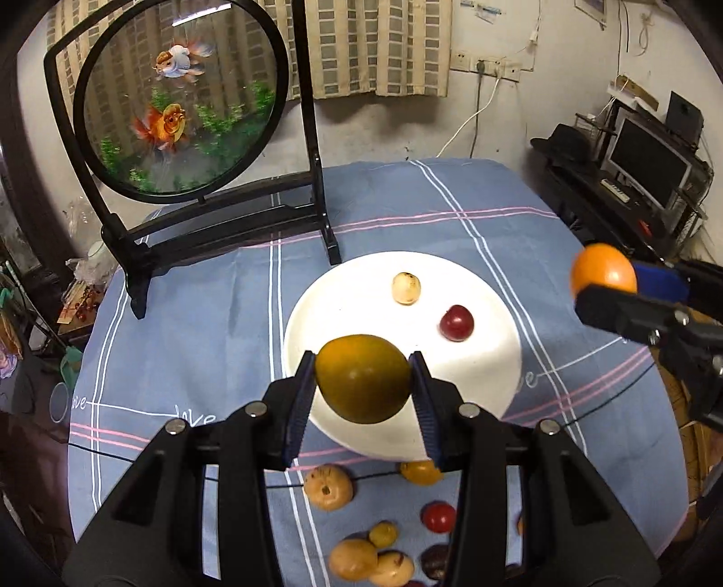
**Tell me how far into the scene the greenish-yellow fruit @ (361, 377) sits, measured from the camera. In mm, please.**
99 millimeters.

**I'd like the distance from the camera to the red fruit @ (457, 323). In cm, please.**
Maybe 28.7 centimeters.

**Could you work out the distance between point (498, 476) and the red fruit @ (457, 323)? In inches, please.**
~9.8 inches

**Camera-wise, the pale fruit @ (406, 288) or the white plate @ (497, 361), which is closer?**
Going with the white plate.

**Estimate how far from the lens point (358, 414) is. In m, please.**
About 0.101 meters.

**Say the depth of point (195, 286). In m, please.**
0.373 meters, roughly.

